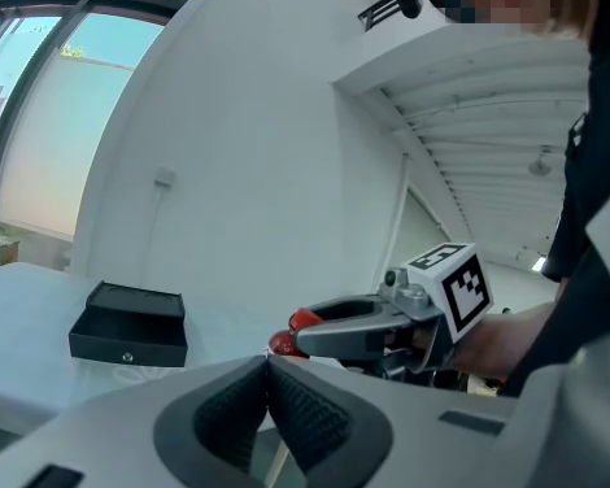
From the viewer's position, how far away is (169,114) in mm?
772

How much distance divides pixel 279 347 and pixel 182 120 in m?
1.17

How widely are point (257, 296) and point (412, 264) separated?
3.642 ft

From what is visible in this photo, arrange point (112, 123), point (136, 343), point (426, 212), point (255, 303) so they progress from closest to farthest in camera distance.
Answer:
point (136, 343) < point (112, 123) < point (255, 303) < point (426, 212)

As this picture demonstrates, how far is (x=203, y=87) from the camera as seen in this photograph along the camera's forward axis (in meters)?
0.85

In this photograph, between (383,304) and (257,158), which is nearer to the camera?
(383,304)

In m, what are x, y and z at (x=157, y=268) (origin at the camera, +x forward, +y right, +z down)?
(0.827, -0.754, 0.115)

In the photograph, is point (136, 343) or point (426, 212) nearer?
point (136, 343)

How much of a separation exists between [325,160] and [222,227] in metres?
0.88

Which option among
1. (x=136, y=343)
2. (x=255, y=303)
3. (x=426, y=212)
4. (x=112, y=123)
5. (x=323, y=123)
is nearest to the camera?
(x=136, y=343)

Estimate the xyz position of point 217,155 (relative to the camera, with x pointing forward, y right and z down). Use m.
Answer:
(0.953, -0.458, -0.495)

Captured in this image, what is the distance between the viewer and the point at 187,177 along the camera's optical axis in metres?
0.88

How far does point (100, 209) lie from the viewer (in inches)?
24.74

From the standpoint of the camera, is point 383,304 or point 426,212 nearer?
point 383,304

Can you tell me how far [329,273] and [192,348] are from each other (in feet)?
4.04

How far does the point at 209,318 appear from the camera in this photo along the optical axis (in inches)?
23.60

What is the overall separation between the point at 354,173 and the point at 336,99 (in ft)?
2.01

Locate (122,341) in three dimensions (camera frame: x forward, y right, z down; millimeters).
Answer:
(237, -329, 179)

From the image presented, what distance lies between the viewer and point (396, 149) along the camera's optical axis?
6.508ft

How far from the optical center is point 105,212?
64.7 centimetres

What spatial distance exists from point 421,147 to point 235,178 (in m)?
2.22

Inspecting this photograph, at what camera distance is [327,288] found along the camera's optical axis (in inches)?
61.44

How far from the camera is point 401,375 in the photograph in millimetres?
167
